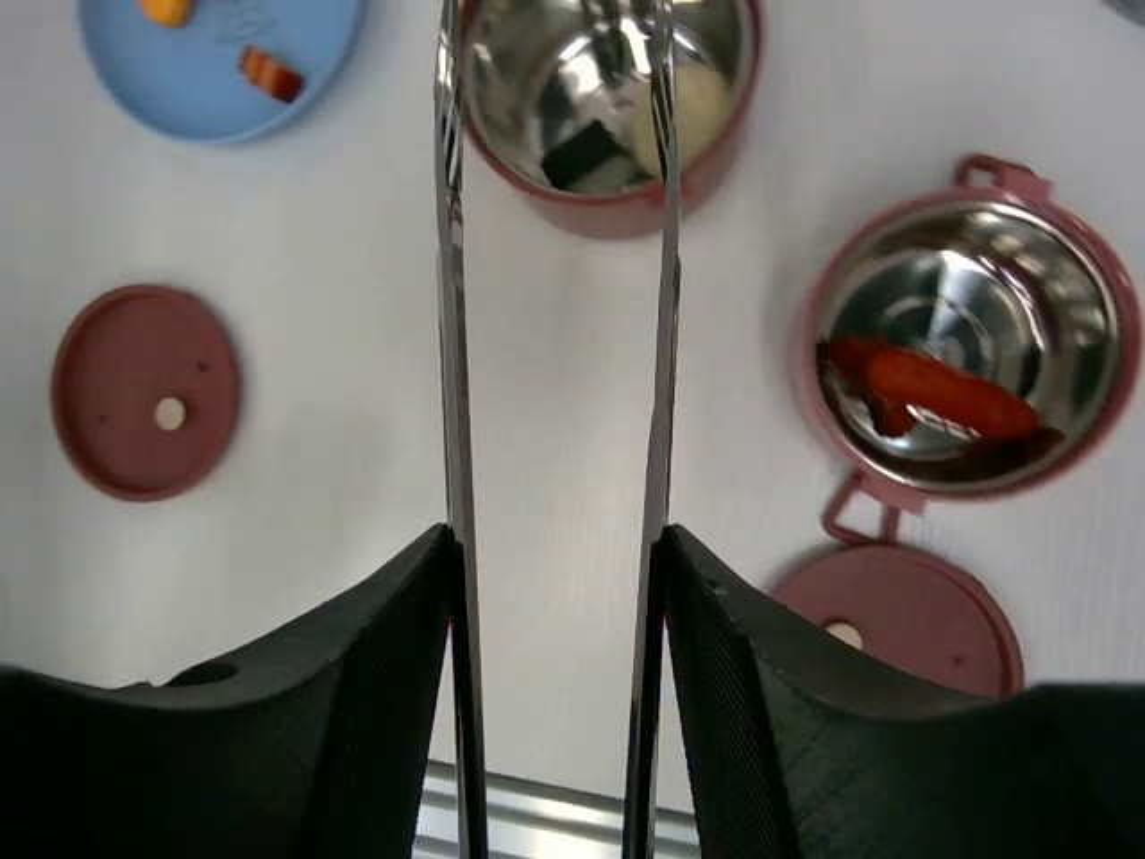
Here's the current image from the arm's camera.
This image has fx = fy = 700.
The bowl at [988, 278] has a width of 14 cm.
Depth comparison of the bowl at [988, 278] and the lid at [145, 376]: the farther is the lid.
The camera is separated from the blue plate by 46 cm.
